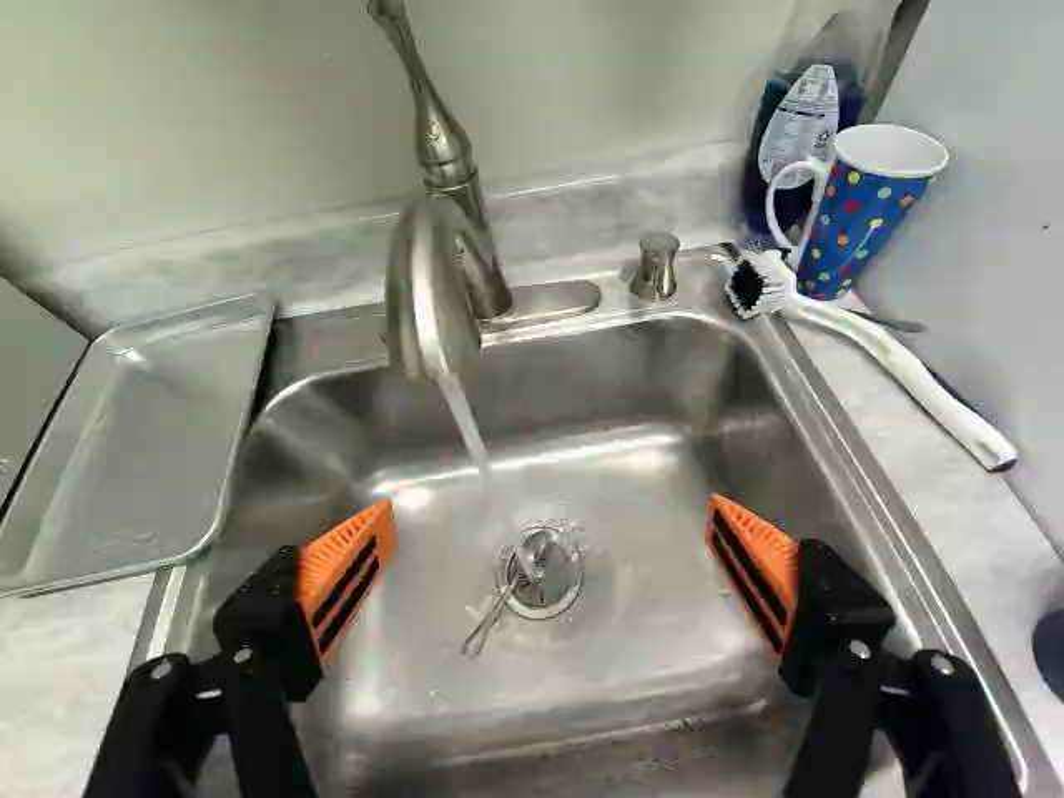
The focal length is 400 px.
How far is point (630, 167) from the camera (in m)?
0.442
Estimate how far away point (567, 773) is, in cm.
37.7
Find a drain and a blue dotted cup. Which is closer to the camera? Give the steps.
Drain: pixel (544, 597), depth ≈ 50.3 cm
Blue dotted cup: pixel (881, 173), depth ≈ 31.0 cm
Depths: 31.0 < 50.3
Closer to the camera: blue dotted cup
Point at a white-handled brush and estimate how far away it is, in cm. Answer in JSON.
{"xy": [762, 286], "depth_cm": 38.9}
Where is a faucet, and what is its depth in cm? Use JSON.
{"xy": [438, 300], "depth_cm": 20.5}
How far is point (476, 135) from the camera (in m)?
0.407
